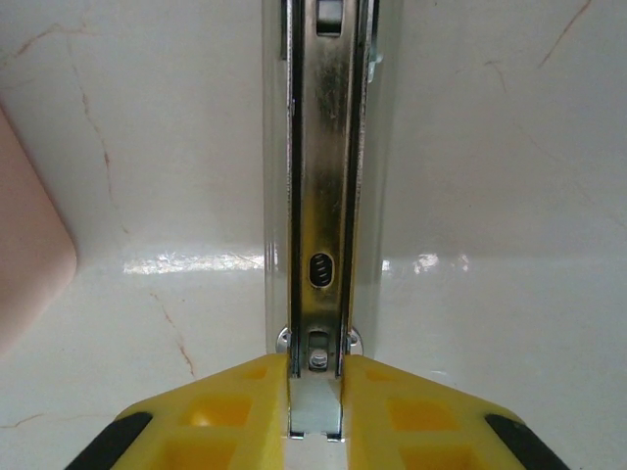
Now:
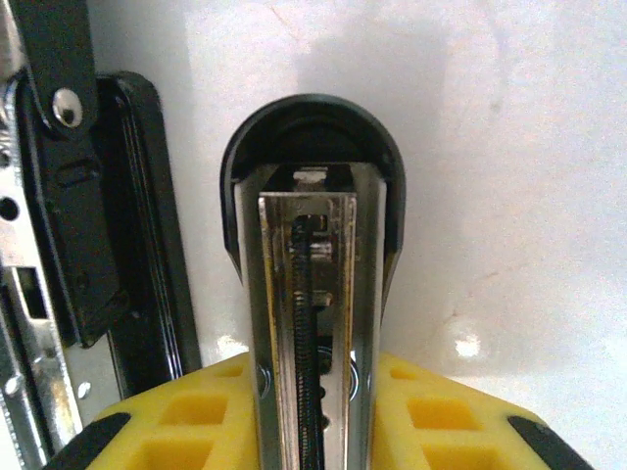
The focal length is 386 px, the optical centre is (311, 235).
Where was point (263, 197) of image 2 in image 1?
moved
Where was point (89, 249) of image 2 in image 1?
out of view
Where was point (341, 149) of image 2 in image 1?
out of view
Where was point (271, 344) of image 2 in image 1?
moved
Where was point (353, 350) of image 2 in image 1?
moved
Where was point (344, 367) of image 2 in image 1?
moved
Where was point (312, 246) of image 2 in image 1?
moved
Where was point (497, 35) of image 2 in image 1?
out of view
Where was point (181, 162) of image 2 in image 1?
out of view
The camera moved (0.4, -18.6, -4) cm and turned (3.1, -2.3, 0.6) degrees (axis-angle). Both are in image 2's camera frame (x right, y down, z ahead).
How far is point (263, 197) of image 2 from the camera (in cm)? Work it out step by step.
In image 1: it moved, so can't triangulate
Estimated depth ≈ 5.4 cm
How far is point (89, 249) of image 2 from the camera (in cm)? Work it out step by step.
In image 1: out of view, so can't triangulate
Estimated depth ≈ 7.0 cm
